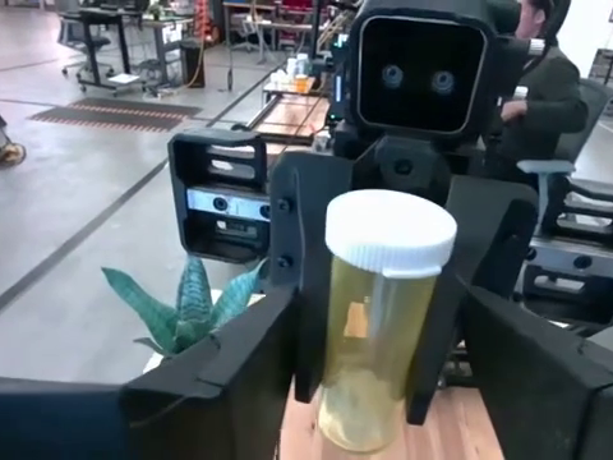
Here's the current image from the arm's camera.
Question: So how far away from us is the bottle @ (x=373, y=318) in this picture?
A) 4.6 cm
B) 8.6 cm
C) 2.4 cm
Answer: B) 8.6 cm

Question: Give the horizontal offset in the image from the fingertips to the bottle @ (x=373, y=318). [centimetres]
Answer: left: 0.5 cm

